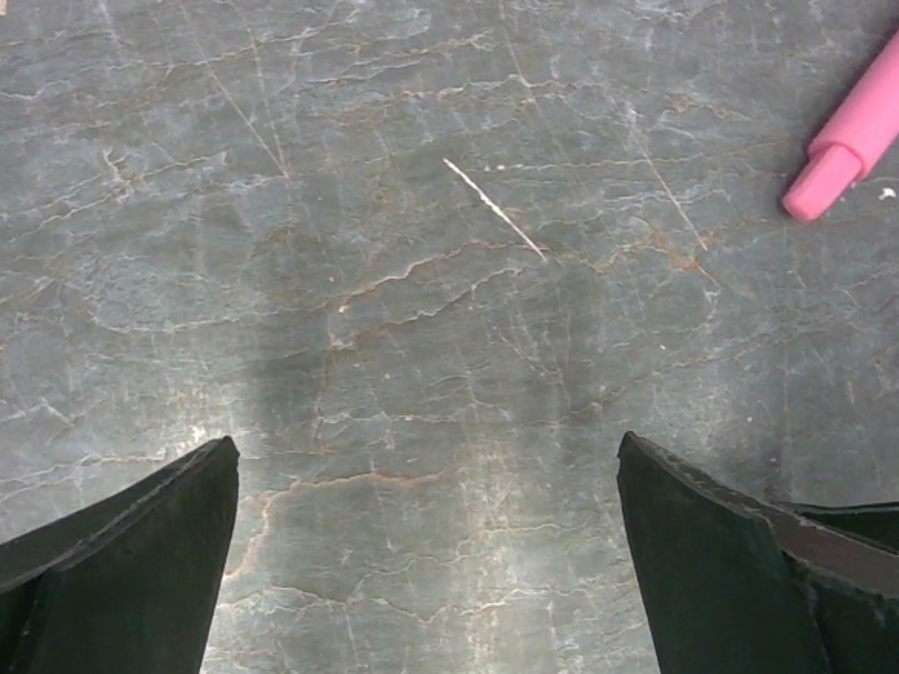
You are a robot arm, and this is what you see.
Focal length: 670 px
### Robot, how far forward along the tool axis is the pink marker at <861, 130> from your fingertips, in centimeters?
Approximately 22.5 cm.

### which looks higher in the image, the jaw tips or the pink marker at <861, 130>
The pink marker at <861, 130>.

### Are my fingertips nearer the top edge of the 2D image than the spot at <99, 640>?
Yes.

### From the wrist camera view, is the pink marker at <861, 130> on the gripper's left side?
No.

